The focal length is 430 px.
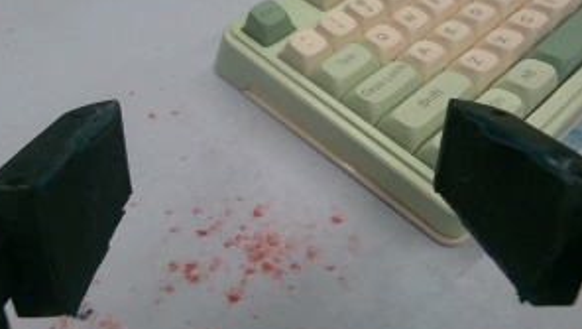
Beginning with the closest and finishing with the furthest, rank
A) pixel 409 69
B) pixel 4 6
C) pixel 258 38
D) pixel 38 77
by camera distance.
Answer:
pixel 409 69
pixel 258 38
pixel 38 77
pixel 4 6

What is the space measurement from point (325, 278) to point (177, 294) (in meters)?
0.055

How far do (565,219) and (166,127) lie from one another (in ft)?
0.584

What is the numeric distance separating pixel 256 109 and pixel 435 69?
85 millimetres

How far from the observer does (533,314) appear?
0.148m

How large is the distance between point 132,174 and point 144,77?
2.70 inches

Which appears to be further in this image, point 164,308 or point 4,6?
point 4,6

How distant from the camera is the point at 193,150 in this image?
0.200 metres

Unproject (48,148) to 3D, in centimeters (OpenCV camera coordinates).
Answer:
(-4.5, -0.3, 7.6)

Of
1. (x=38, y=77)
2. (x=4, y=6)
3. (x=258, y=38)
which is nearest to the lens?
(x=258, y=38)

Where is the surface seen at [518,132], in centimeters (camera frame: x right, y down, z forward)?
(4.3, -0.6, 8.4)

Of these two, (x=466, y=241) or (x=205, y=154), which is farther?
(x=205, y=154)

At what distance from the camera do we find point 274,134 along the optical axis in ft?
0.665

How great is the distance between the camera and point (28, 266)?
0.069 meters

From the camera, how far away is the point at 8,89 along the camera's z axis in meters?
0.237

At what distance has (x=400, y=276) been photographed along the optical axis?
0.519 ft

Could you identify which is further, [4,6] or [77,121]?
[4,6]

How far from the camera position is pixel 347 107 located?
6.96 inches

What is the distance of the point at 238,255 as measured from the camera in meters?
0.166

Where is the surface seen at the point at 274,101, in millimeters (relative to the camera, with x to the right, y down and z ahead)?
(-8, -30, 201)

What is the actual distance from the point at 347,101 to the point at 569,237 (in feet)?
0.369

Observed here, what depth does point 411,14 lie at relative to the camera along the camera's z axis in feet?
0.656

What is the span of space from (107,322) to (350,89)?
0.430 ft
